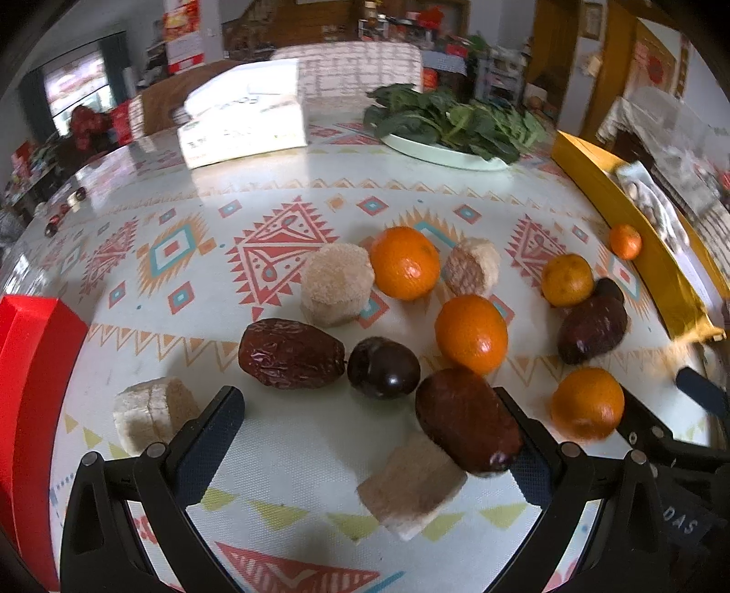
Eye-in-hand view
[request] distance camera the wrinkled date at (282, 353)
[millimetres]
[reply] ~100 millimetres
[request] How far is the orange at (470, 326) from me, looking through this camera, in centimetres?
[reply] ~10.1 centimetres
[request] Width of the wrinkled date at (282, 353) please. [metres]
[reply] ~0.027 metres
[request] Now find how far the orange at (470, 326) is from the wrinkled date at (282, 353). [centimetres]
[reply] ~7.1 centimetres
